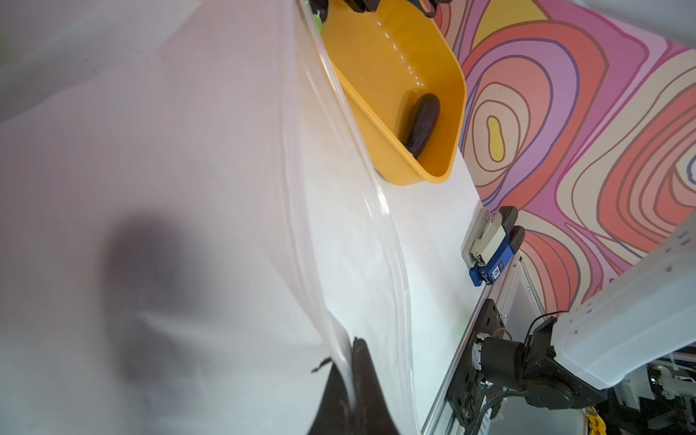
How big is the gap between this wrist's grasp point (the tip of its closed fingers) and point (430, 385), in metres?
0.306

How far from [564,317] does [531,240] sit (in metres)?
0.330

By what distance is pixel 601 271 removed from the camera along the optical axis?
0.501 meters

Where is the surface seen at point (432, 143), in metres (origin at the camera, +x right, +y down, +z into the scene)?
(0.127, -0.101, 0.374)

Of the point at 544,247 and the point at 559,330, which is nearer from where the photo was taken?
the point at 559,330

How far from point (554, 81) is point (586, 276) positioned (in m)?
0.387

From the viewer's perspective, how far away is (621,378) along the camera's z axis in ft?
0.855

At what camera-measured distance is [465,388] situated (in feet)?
1.169

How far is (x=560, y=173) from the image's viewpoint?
473 millimetres

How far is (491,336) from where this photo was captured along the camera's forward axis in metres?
0.396

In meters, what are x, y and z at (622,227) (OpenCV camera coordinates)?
(0.506, 0.023, 0.449)

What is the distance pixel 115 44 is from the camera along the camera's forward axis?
0.601 ft

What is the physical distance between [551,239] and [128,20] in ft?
2.411

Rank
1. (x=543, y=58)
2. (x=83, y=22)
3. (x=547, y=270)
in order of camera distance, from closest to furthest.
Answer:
1. (x=83, y=22)
2. (x=543, y=58)
3. (x=547, y=270)

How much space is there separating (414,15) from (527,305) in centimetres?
59.8

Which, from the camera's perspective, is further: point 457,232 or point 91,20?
point 457,232

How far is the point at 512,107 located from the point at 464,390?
47.9cm

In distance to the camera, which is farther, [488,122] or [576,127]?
[488,122]

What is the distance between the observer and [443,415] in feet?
1.086

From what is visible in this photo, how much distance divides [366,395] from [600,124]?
1.876ft

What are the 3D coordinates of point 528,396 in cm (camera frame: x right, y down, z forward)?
(24.0, 23.0, 32.6)

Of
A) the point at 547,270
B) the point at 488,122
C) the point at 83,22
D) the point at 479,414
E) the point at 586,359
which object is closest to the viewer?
the point at 83,22

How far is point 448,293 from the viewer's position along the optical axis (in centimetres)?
38.9

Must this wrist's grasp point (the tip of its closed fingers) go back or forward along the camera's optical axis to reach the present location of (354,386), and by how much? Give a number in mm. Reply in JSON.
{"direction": "back", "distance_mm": 25}

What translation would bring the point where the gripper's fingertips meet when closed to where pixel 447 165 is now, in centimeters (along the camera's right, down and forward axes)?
(12.8, -11.0, 22.5)

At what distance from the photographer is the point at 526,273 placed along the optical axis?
59.3cm

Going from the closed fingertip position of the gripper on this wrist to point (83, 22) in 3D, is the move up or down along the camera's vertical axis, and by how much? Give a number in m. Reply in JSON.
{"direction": "up", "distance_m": 0.179}
